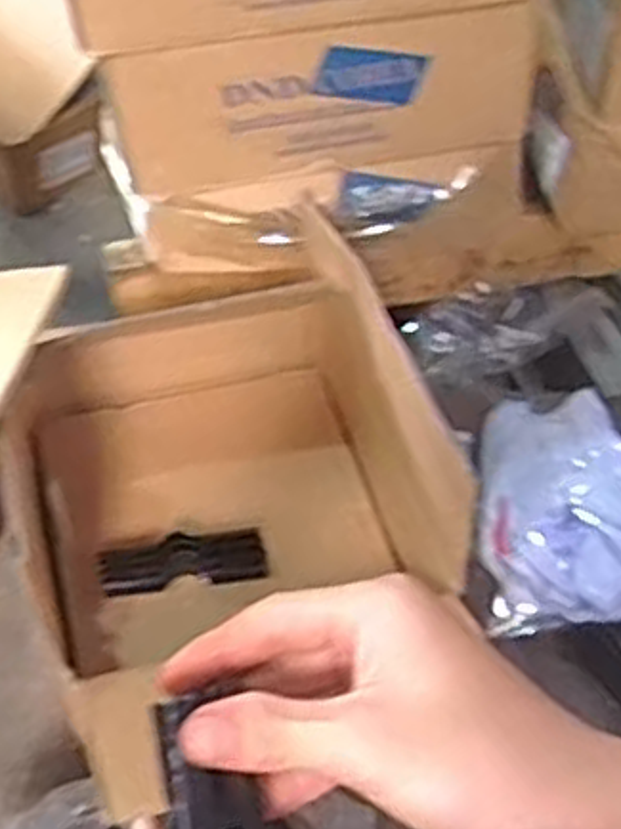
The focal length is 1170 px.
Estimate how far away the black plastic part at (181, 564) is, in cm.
93.4
